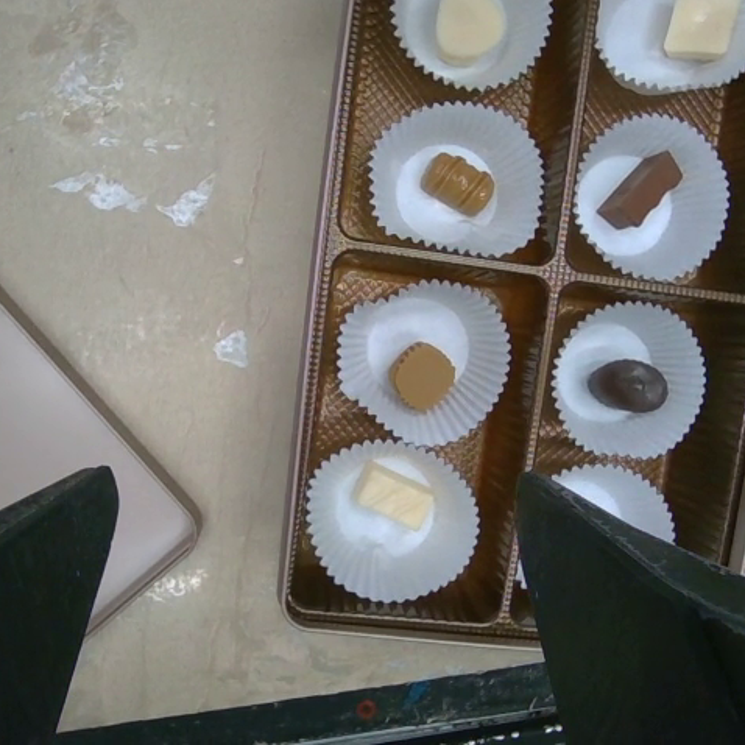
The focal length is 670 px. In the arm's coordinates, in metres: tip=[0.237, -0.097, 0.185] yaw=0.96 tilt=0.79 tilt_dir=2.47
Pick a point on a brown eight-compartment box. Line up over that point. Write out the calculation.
Brown eight-compartment box: at (550, 281)
Where the gripper would land: (306, 420)
Offset right in the picture ≈ 0.101 m
Offset up in the picture ≈ 0.058 m
Picture right, in the arm's axes = (cos(yaw), sin(yaw)) = (cos(0.96), sin(0.96)) = (0.574, 0.819)
Picture up, in the arm's axes = (-sin(yaw), cos(yaw)) = (-0.819, 0.574)
Move = offset right * picture right + offset up * picture up = 0.101 * (0.574, 0.819) + 0.058 * (-0.819, 0.574) = (0.010, 0.116) m
New position = tip + move = (0.237, -0.097) + (0.010, 0.116) = (0.247, 0.019) m
Length of the move = sqrt(0.010^2 + 0.116^2) = 0.116 m
Lined up before the move (within 0.02 m)? 0.116 >= 0.02, so no
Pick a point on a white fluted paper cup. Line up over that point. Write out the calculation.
White fluted paper cup: at (390, 564)
Where the gripper would land: (306, 420)
Offset right in the picture ≈ 0.040 m
Offset up in the picture ≈ -0.072 m
Picture right, in the arm's axes = (cos(yaw), sin(yaw)) = (cos(0.96), sin(0.96)) = (0.574, 0.819)
Picture up, in the arm's axes = (-sin(yaw), cos(yaw)) = (-0.819, 0.574)
Move = offset right * picture right + offset up * picture up = 0.040 * (0.574, 0.819) + (-0.072) * (-0.819, 0.574) = (0.082, -0.009) m
New position = tip + move = (0.237, -0.097) + (0.082, -0.009) = (0.319, -0.106) m
Length of the move = sqrt(0.082^2 + (-0.009)^2) = 0.082 m
Lined up before the move (within 0.02 m)? 0.082 >= 0.02, so no
